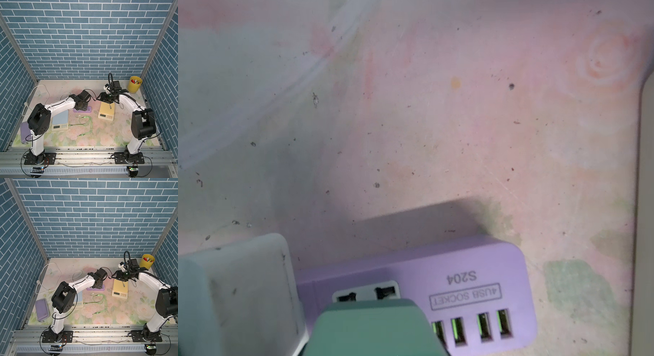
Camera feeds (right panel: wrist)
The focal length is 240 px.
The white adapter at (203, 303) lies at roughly 56 millimeters from the camera.
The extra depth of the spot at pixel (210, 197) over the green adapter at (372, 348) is 72 millimeters.
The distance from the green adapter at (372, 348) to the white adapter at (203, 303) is 49 millimeters.
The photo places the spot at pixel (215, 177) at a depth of 133 millimeters.
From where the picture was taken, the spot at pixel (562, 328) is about 151 millimeters away.
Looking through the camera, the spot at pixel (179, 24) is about 138 millimeters away.
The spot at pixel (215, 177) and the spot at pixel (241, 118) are 39 millimeters apart.
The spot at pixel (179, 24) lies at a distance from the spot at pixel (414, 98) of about 153 millimeters.
